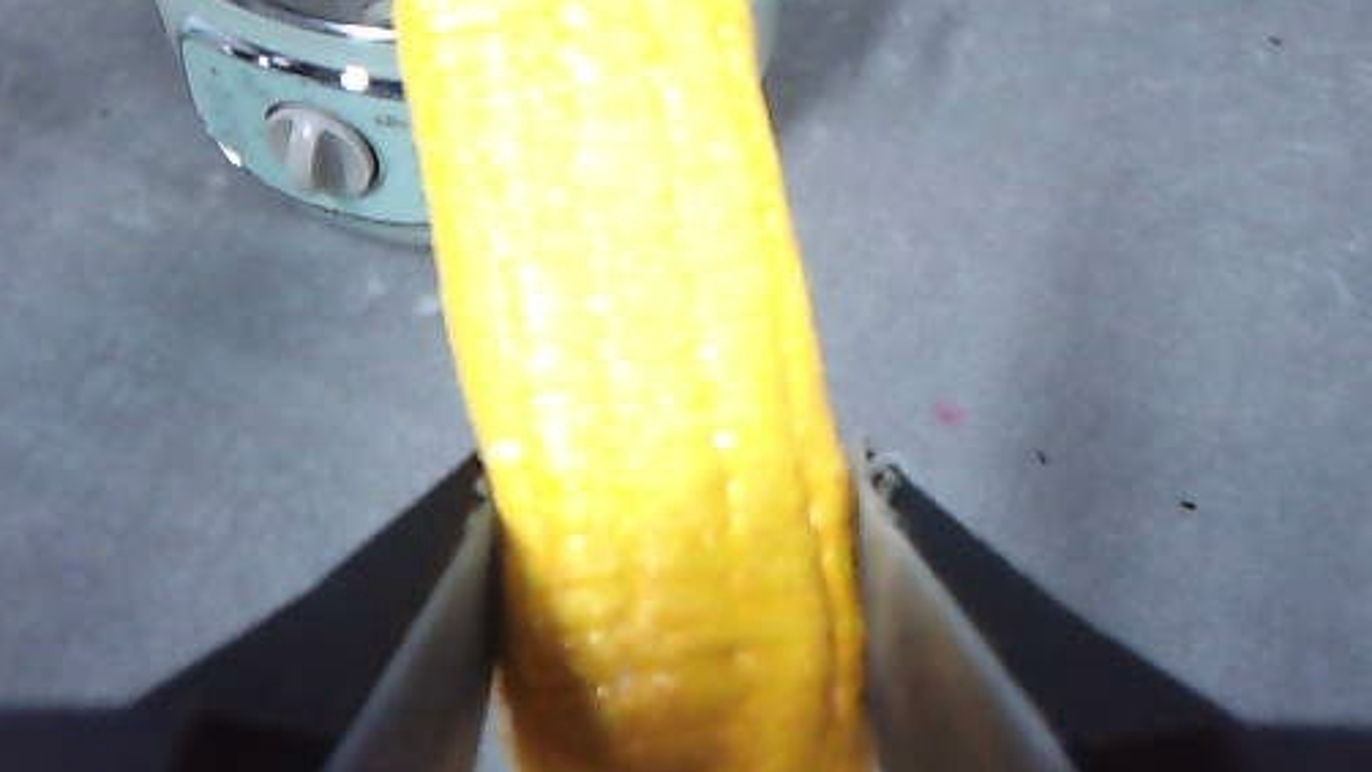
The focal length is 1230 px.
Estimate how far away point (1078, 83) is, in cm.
55.1
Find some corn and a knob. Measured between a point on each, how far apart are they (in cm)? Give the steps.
Corn: pixel (628, 312), depth ≈ 11.1 cm
Knob: pixel (325, 154), depth ≈ 41.1 cm
Gap in the image plane ≈ 12.3 cm
Depth gap = 41.1 - 11.1 = 30.0 cm
Distance = sqrt(gap in the image plane^2 + depth gap^2) = sqrt(12.3^2 + 30.0^2) = 32.4 cm
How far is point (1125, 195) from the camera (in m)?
0.517
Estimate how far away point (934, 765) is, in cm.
10.0
